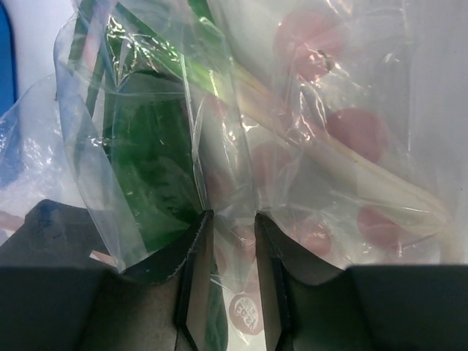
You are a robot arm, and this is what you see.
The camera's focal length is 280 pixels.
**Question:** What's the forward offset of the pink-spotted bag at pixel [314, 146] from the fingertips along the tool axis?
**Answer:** 0.9 centimetres

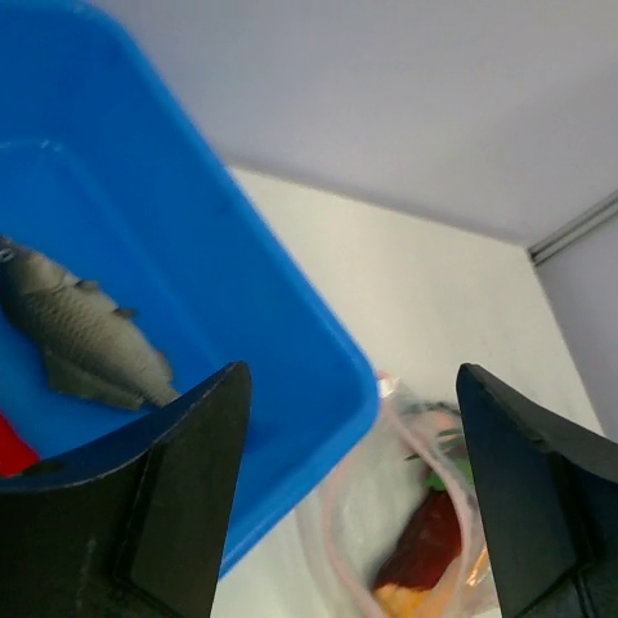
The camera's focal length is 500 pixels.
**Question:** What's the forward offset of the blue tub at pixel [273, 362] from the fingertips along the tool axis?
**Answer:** 14.8 centimetres

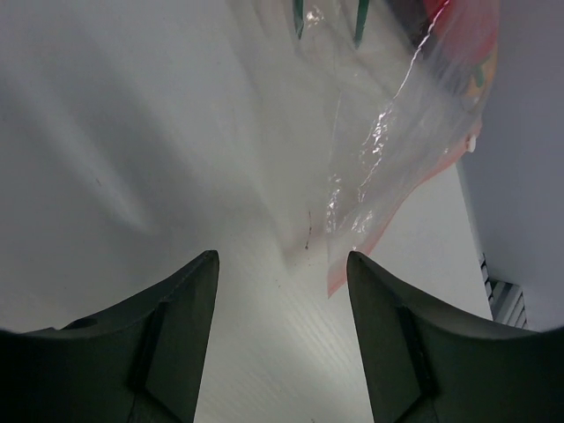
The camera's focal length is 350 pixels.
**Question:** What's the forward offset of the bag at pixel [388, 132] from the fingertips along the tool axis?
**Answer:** 11.4 centimetres

